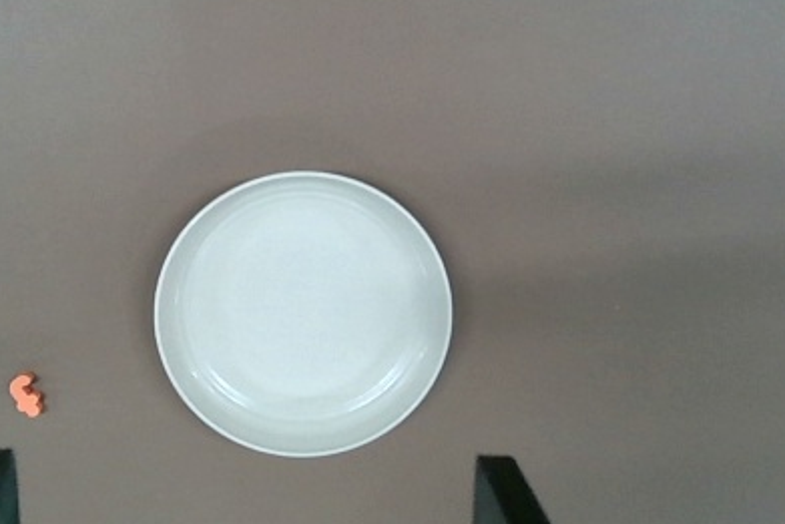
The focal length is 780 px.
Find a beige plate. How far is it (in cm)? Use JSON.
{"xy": [304, 314], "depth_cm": 53.8}
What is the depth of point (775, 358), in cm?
54.6
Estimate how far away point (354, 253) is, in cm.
53.0
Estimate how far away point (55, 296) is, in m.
0.537
